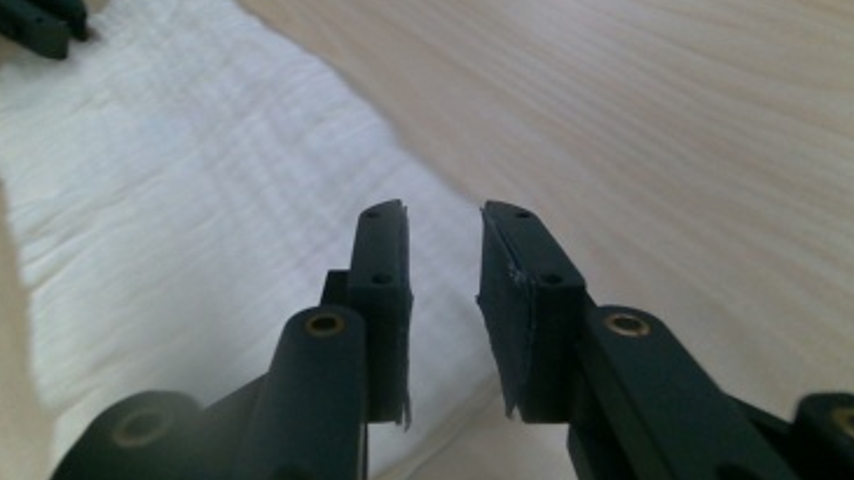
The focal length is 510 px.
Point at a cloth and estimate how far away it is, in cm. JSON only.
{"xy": [171, 167], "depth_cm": 21.1}
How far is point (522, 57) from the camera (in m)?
0.215
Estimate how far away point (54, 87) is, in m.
0.256
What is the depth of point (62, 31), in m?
0.246
